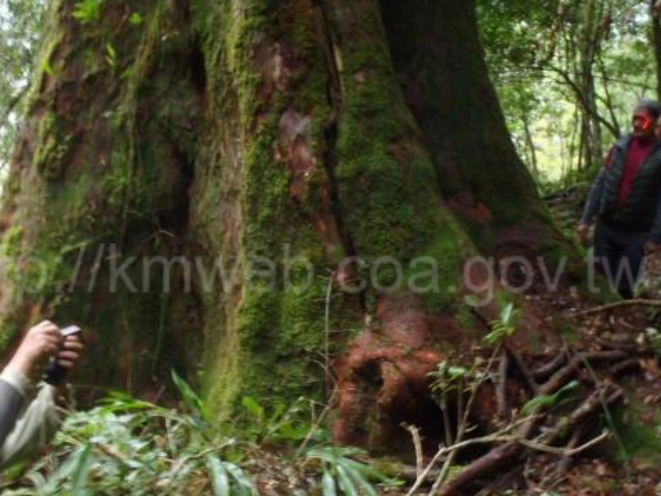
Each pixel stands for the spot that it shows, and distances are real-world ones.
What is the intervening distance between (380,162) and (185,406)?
6.93 feet

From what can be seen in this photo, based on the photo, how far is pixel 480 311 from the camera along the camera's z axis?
180 inches

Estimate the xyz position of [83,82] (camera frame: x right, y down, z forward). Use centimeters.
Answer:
(-193, -130, 587)

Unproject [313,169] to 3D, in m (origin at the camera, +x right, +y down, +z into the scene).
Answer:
(-0.11, -0.50, 4.84)

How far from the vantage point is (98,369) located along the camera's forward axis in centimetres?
542

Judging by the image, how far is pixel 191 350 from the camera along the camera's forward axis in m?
5.53

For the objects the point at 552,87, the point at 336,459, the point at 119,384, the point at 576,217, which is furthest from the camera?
the point at 552,87

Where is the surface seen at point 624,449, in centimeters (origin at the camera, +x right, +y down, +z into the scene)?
(159, 109, 414)

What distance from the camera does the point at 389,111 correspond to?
5.04 m

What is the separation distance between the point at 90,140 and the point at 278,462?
10.1 ft

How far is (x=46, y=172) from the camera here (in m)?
5.70

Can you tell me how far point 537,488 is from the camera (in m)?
3.90

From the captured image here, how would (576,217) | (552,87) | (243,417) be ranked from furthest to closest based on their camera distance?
(552,87) → (576,217) → (243,417)

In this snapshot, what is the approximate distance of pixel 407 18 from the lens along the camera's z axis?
619cm

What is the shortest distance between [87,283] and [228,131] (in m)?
1.52

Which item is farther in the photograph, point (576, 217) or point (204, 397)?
point (576, 217)

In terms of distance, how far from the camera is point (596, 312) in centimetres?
530

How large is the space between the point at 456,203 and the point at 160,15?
105 inches

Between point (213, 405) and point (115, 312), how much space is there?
1.23m

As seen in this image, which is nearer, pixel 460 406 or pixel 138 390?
pixel 460 406

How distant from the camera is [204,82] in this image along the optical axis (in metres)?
5.71

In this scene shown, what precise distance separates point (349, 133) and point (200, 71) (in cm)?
152

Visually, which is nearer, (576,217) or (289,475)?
(289,475)
